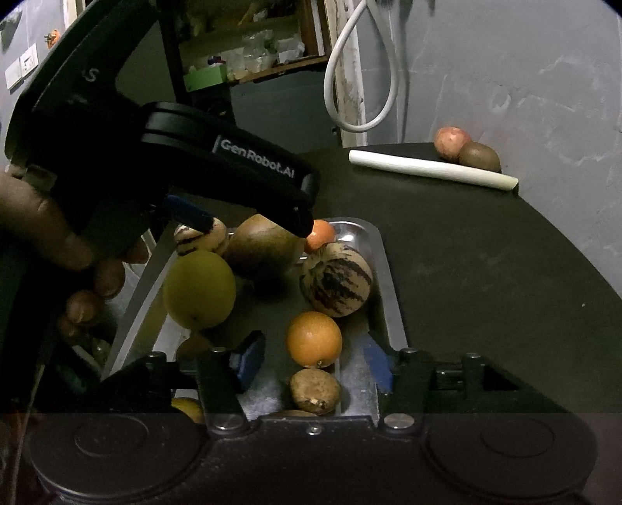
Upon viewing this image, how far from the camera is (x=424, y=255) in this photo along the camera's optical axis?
25.1 cm

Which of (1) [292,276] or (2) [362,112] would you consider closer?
(1) [292,276]

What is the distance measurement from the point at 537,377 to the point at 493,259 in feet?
0.408

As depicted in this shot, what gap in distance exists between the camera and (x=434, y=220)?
0.960 ft

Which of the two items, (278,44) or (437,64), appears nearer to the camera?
(437,64)

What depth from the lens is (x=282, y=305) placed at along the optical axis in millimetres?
227

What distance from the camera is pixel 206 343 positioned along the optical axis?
0.174 metres

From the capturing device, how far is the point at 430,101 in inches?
19.64

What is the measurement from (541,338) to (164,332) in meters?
0.298

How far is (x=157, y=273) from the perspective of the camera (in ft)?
0.925

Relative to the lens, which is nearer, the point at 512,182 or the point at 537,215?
the point at 537,215

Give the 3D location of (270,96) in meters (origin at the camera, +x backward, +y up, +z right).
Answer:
(-0.951, 0.648, -0.163)

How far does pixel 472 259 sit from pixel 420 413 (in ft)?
0.725

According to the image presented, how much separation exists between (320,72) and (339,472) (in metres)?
1.170

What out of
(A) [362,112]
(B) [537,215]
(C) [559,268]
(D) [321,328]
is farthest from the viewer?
(A) [362,112]

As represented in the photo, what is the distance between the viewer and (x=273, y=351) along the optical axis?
194 mm

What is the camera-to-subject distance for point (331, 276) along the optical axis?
18.0 centimetres

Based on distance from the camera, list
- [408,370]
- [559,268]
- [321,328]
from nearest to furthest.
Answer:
[408,370], [321,328], [559,268]

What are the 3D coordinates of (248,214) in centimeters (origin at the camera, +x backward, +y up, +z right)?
(-35.0, 6.6, -8.1)

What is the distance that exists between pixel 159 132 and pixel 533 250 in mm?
318

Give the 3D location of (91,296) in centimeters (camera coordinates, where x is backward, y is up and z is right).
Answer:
(-9.7, -1.2, -9.5)

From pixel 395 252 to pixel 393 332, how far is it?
0.104 metres

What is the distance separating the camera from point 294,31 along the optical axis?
56.56 inches
